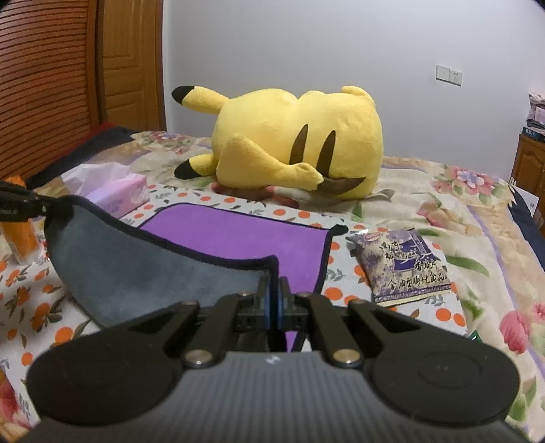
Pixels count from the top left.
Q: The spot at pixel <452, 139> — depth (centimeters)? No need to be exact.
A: It's roughly 119 cm from the lens.
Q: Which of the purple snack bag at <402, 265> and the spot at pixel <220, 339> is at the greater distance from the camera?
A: The purple snack bag at <402, 265>.
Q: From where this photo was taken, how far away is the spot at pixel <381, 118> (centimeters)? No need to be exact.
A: Depth: 132 cm.
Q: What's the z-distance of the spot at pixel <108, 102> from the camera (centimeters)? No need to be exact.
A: 122 cm or so.
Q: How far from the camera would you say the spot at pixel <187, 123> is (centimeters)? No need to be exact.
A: It's 178 cm away.
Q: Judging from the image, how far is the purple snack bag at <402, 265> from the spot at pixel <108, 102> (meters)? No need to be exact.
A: About 1.74 m, straight-line.
